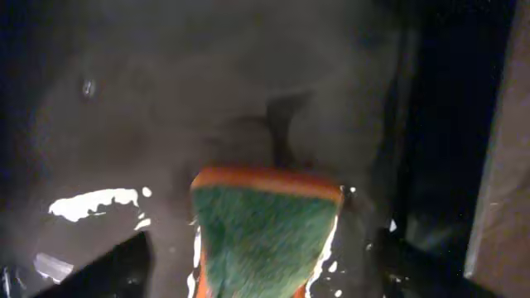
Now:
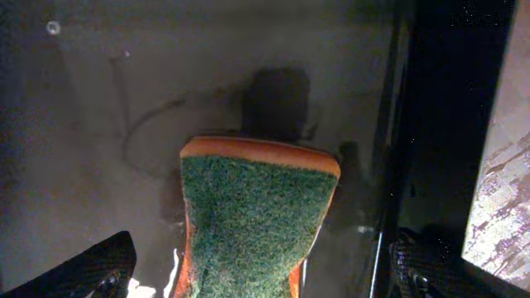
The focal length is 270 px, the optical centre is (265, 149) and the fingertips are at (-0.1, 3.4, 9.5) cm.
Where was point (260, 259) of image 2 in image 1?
[268, 282]
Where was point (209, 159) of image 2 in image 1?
[218, 190]
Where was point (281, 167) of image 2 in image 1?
[284, 196]
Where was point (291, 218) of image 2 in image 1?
[296, 244]
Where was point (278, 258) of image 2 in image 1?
[284, 282]
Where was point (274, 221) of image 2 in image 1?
[280, 247]
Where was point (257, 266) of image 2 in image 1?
[266, 289]
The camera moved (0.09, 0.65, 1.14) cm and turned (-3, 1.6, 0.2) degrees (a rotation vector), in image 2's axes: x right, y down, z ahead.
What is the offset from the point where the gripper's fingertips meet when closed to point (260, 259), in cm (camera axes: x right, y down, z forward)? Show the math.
In image 1: (268, 282)
Lens distortion: small
Without the rotation = (268, 282) rotated by (3, -1.6, -0.2) degrees = (261, 265)
Shift in y = 265 - 259 = 6 px, too small to triangulate
Depth ≈ 9.3 cm
Right of the camera = (x - centre x) * depth / focal length = (260 - 265) * 9.3 / 270 = -0.2 cm
Down from the camera = (y - centre y) * depth / focal length = (259 - 149) * 9.3 / 270 = 3.8 cm
Offset = (right, down, depth) - fingertips = (-0.2, 3.8, 9.3) - (-0.1, 3.4, 9.5) = (-0.1, 0.4, -0.2) cm
Between the fingers? yes
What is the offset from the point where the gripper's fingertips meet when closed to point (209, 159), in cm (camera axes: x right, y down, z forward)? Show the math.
In image 1: (218, 190)
Lens distortion: small
Without the rotation = (218, 190) rotated by (3, -1.6, -0.2) degrees = (211, 176)
Shift in y = 176 - 159 = 17 px
Pixels from centre = 176 - 149 = 27 px
Depth = (focal length * move down - pixels from centre * move ahead) / shift = (270 * 0.65 - 27 * 1.14) / 17 = (175.5 - 30.78) / 17 = 144.72 / 17 = 8.5 cm
Right of the camera = (x - centre x) * depth / focal length = (209 - 265) * 8.5 / 270 = -1.8 cm
Down from the camera = (y - centre y) * depth / focal length = (159 - 149) * 8.5 / 270 = 0.3 cm
Offset = (right, down, depth) - fingertips = (-1.8, 0.3, 8.5) - (-0.1, 3.4, 9.5) = (-1.7, -3.1, -1.0) cm
Between the fingers? no
